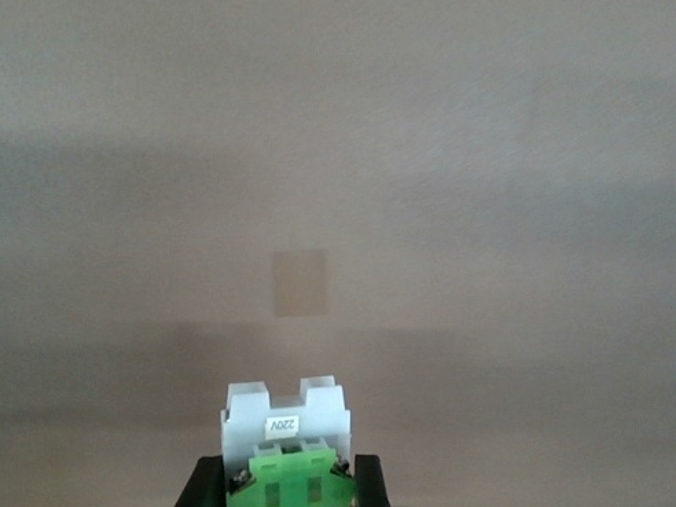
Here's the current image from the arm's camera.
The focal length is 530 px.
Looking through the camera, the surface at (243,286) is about two hundred twenty-nine millimetres away.
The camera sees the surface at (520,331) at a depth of two hundred fifty-one millimetres.
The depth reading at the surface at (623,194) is two hundred forty-seven millimetres.
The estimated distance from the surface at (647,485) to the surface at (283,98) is two hundred sixty-nine millimetres.
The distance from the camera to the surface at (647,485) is two hundred seventy-seven millimetres.
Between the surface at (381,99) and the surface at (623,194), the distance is one hundred twenty millimetres.
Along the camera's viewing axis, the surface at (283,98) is two hundred eighteen millimetres out.
